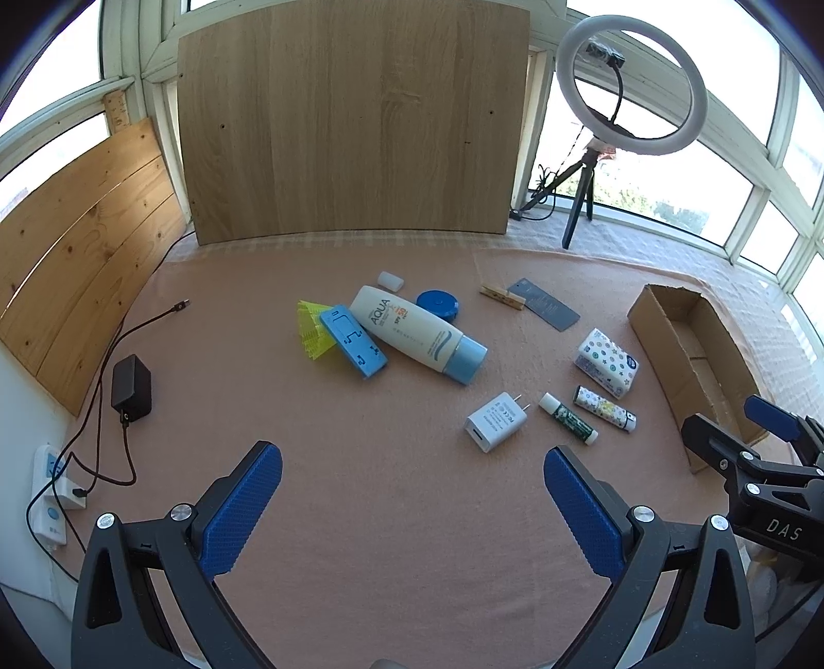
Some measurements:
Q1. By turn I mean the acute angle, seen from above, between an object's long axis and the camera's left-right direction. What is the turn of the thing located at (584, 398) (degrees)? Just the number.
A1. 32

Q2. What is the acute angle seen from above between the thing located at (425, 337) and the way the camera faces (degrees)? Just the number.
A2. 66

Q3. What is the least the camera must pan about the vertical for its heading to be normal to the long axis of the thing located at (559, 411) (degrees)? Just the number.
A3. 45

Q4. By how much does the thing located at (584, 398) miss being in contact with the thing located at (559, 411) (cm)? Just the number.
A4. 2.2

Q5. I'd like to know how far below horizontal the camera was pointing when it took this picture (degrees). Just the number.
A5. 49

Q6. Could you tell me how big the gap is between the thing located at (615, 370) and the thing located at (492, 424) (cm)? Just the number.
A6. 10.1

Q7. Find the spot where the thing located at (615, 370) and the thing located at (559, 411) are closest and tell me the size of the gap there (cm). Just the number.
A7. 6.2

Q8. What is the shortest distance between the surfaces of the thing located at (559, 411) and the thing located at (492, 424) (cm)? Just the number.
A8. 2.8

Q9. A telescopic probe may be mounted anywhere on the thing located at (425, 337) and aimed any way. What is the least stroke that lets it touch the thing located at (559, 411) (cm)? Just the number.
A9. 7.1

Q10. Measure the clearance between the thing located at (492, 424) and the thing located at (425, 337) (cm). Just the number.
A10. 3.2

